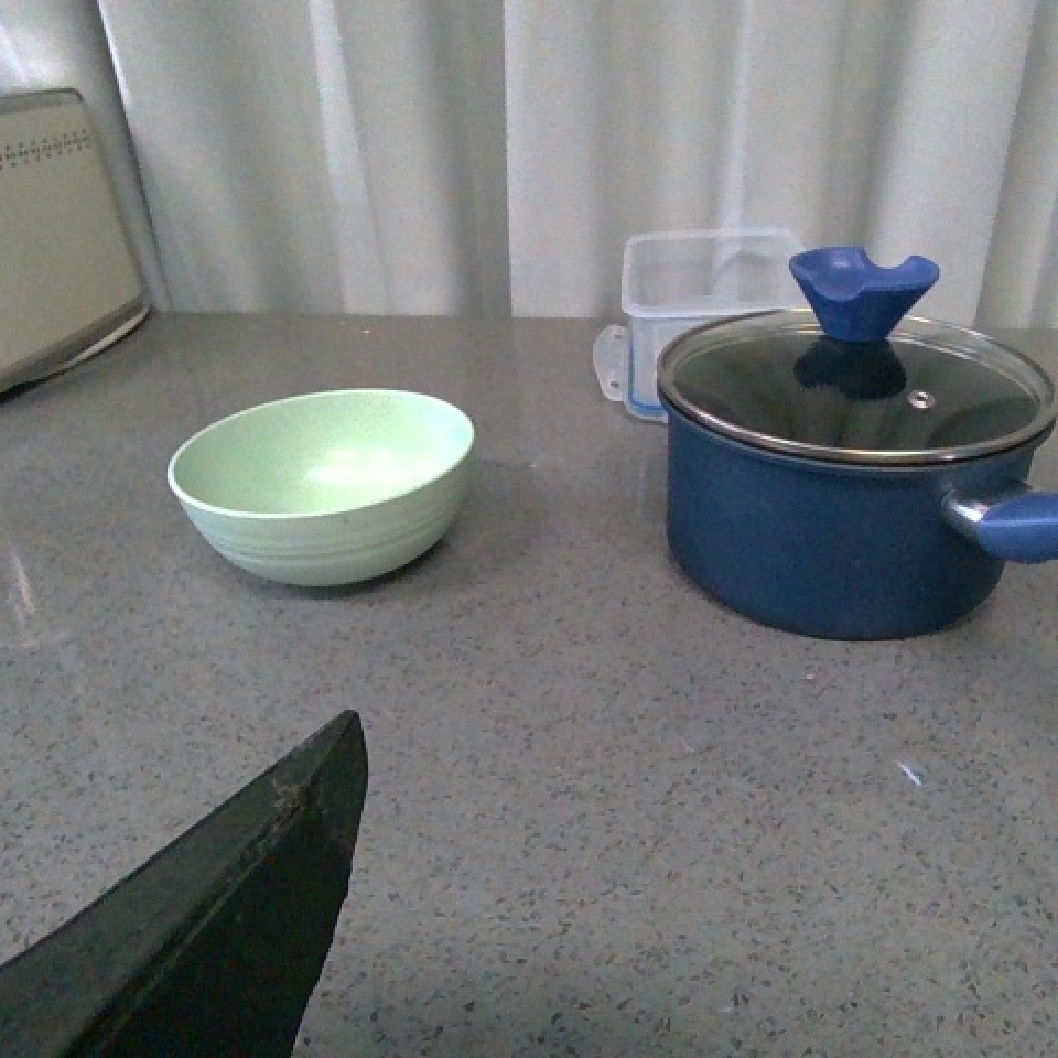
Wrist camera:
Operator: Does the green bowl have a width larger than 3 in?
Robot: Yes.
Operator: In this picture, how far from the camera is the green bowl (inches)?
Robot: 17.6 in.
